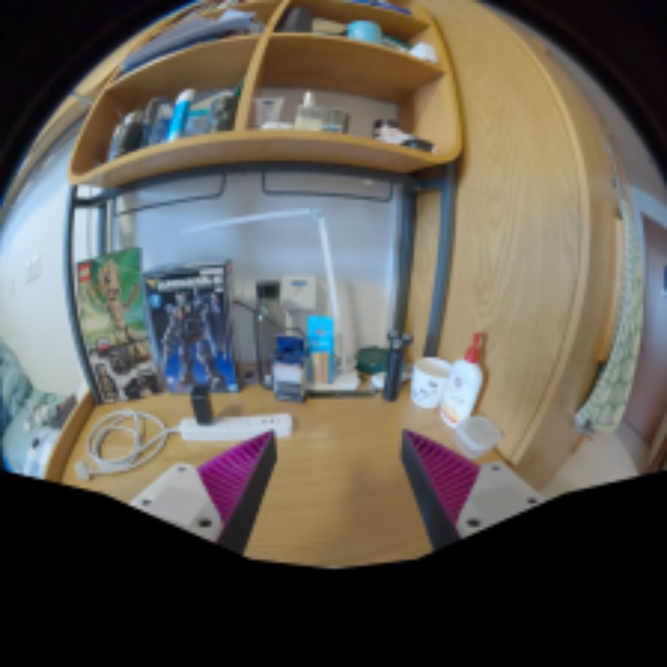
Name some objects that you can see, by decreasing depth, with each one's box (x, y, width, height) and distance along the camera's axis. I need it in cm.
white desk lamp: [182, 208, 175, 182]; 62.9 cm
white paper cup: [411, 357, 39, 51]; 52.1 cm
blue robot model box: [143, 259, 95, 134]; 47.7 cm
white bottle with red pump: [441, 334, 41, 95]; 45.3 cm
clear plastic container: [322, 107, 26, 27]; 44.1 cm
white power strip: [179, 414, 113, 27]; 43.7 cm
black power adapter: [191, 384, 20, 42]; 41.2 cm
clear plastic container: [456, 417, 44, 42]; 40.3 cm

